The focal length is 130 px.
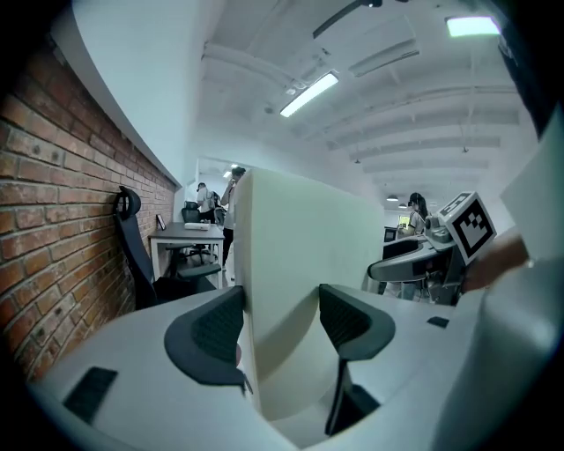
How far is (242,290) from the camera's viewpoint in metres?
0.087

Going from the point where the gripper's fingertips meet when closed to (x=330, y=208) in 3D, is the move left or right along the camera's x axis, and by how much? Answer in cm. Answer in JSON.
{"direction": "right", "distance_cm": 3.1}

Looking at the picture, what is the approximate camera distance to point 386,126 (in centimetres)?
254.5

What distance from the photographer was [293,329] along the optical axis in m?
0.091

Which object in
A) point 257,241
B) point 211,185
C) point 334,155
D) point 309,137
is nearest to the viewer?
point 257,241

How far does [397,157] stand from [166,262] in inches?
268.03

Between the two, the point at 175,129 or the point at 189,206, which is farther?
the point at 189,206

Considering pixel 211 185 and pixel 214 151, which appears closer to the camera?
pixel 214 151

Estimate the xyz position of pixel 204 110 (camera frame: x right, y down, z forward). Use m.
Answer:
(-1.617, -2.388, 2.085)

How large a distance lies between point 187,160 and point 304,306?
3117 millimetres

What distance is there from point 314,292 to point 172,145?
177.6 centimetres

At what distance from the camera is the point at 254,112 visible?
243.6 cm

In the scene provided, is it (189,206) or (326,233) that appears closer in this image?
(326,233)

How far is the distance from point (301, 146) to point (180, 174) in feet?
10.894

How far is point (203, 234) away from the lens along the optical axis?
4.618 feet

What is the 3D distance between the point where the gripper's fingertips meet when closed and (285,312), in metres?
0.025

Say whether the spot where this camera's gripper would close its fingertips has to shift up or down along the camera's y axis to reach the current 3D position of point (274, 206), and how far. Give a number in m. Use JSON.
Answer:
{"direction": "up", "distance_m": 0.065}

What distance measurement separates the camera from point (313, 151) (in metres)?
3.941

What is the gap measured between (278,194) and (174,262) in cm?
133.6

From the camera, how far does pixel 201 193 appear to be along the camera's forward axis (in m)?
2.593

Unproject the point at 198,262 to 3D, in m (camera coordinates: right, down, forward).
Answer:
(-1.607, 0.755, 2.301)

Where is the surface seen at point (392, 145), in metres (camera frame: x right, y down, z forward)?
(3.529, -2.472, 3.160)

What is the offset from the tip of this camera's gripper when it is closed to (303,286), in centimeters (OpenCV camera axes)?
(0.9, -0.5, -1.5)

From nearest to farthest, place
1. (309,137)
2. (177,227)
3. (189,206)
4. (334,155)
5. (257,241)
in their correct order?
1. (257,241)
2. (177,227)
3. (189,206)
4. (309,137)
5. (334,155)

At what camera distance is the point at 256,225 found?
0.084m

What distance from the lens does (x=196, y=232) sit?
1491 millimetres

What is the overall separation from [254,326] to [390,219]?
7409 mm
